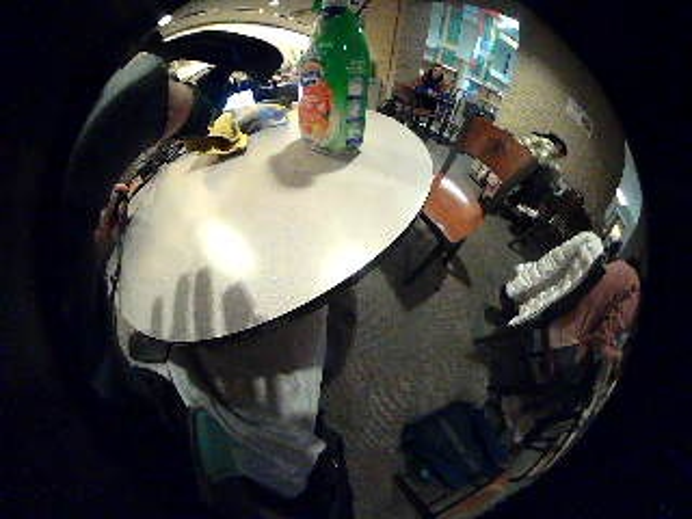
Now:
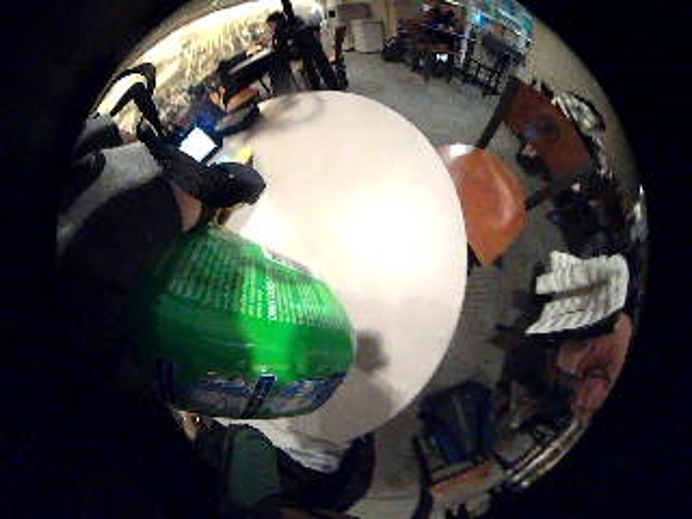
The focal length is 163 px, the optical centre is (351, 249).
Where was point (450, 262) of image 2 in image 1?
[418, 155]
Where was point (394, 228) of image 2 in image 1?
[383, 140]
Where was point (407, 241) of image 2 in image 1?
[391, 144]
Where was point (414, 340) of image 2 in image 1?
[403, 173]
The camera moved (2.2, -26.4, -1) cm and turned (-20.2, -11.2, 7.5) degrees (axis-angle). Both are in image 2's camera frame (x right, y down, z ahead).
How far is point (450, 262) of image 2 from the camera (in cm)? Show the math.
Same point in image 1: (418, 155)
Lens distortion: too large to triangulate
Estimated depth ≈ 15.7 cm
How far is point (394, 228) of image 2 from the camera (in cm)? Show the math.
Same point in image 1: (383, 140)
Lens distortion: too large to triangulate
Estimated depth ≈ 17.3 cm
